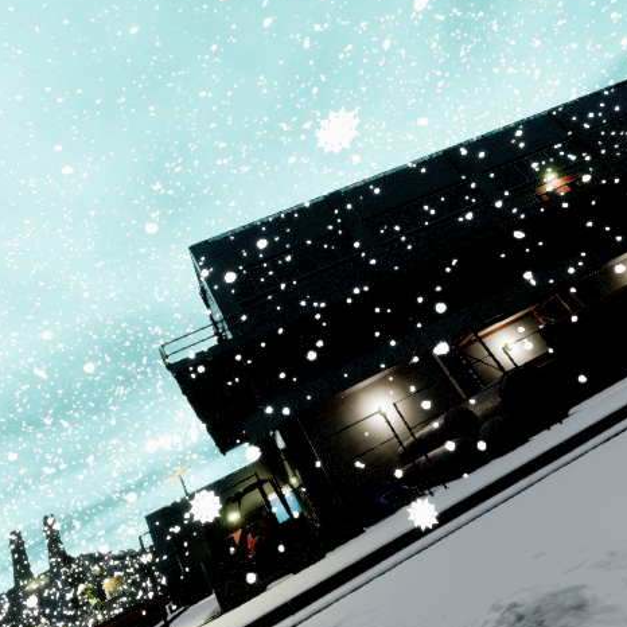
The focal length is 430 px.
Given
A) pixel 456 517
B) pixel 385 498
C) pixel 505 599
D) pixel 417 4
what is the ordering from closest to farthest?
pixel 505 599 → pixel 417 4 → pixel 456 517 → pixel 385 498

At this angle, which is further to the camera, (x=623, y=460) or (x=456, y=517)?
(x=456, y=517)

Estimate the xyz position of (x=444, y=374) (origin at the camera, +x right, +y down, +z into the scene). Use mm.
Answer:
(5832, 2803, 20082)

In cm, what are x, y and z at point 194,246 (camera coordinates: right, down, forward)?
(-629, -345, 2201)

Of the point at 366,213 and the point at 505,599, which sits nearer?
the point at 505,599

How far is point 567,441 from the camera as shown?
24.1 ft

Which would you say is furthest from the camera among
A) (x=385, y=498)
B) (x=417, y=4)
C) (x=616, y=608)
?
(x=385, y=498)

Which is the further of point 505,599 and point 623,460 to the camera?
point 623,460

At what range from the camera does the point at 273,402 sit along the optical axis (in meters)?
17.5

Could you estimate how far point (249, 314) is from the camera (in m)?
20.7

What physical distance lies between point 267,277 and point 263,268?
0.61 m

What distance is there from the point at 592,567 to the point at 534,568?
0.54m

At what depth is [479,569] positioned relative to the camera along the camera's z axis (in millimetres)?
3940

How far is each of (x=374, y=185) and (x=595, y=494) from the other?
22.7 metres

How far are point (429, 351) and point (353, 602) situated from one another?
1541 centimetres

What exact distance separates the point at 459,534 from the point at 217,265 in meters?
18.0

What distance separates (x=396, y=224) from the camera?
24120 mm

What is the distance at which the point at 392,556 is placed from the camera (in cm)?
625

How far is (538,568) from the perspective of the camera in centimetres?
326

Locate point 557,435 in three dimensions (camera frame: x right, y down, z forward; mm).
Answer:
(4528, 2299, 8467)

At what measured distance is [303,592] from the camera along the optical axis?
235 inches

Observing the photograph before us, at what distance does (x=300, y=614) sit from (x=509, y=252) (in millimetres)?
21773

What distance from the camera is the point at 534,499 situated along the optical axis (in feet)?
18.3
